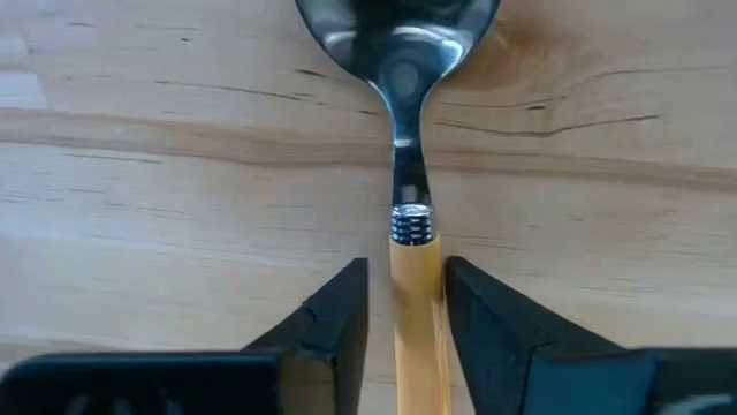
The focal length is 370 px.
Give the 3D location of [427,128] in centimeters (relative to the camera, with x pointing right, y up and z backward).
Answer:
(1.3, 2.0, -9.4)

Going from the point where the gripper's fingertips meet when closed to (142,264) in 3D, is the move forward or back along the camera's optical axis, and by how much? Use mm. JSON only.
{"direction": "forward", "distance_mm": 19}

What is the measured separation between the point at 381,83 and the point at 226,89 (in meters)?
0.041

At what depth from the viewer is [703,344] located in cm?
11.6

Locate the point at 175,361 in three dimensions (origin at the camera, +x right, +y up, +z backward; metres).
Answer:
(-0.018, -0.014, -0.034)

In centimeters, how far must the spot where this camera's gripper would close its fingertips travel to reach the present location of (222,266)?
6.3

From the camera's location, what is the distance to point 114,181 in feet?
0.371

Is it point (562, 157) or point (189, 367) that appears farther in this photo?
point (562, 157)

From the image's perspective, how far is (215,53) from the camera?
9.1 centimetres

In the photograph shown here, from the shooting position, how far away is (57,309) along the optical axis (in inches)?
5.72

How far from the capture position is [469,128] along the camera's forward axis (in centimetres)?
9.3

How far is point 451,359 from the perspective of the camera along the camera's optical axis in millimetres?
127

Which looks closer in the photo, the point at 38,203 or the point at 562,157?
the point at 562,157

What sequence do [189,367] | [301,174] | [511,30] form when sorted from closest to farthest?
[189,367] < [511,30] < [301,174]

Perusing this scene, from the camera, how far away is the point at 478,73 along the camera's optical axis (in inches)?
3.39

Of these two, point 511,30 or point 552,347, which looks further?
point 511,30

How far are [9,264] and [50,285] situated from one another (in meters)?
0.015

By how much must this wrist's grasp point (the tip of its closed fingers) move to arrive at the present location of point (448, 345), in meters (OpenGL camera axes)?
(0.014, -0.027, -0.015)

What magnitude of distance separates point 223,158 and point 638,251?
0.119m

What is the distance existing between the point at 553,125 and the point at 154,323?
15.2 cm

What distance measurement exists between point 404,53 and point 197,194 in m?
0.073

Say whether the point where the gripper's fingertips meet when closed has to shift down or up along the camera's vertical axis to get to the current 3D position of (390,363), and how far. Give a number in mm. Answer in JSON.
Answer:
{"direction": "down", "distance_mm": 38}

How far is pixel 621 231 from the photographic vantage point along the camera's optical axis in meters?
0.101

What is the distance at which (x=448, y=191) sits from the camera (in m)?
0.101

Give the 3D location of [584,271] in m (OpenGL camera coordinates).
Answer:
(0.061, -0.018, -0.108)

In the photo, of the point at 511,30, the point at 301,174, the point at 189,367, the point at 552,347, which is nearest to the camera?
the point at 189,367

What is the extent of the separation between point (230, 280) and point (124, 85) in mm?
66
